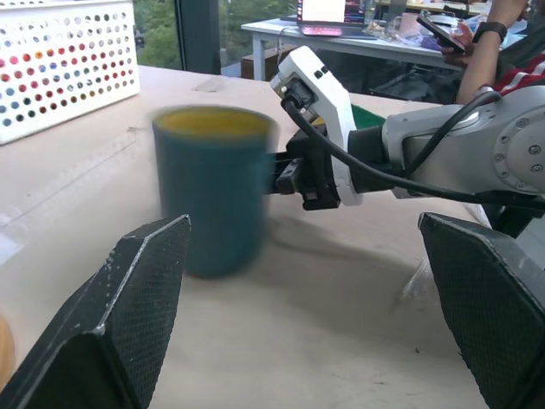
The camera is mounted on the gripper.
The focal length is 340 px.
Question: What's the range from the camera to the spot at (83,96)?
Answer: 44.7 cm

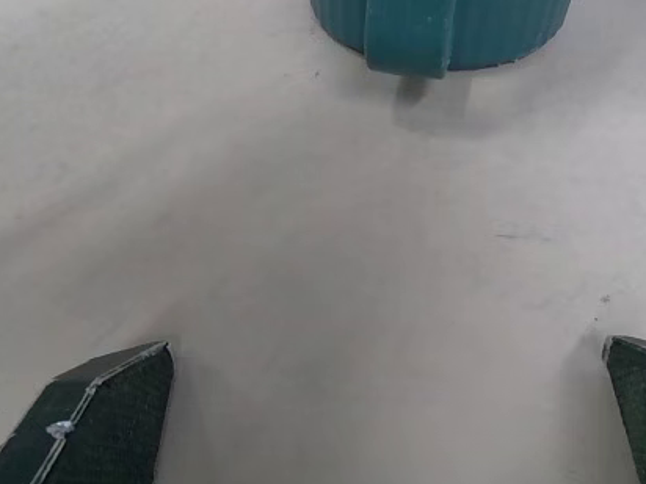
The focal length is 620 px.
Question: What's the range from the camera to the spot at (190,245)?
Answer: 11.9 cm

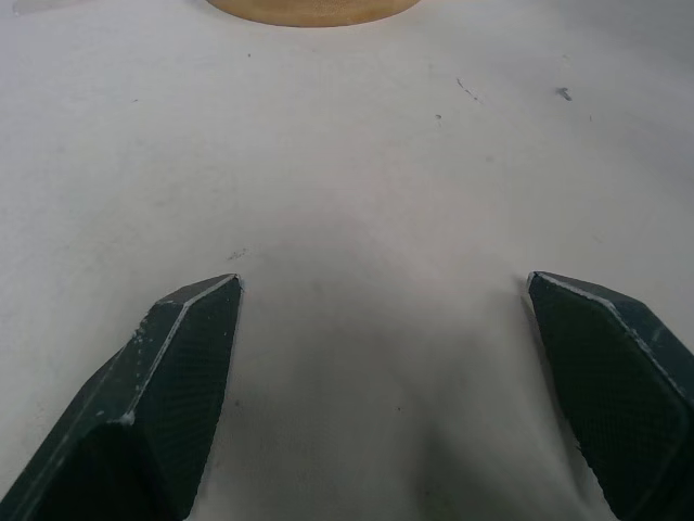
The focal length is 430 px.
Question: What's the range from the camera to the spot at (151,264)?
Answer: 11.1 cm

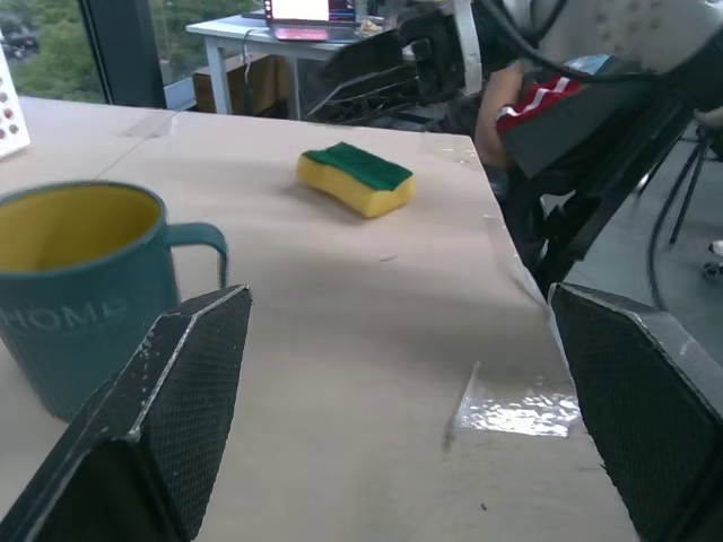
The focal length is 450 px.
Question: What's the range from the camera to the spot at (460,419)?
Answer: 22.9 cm

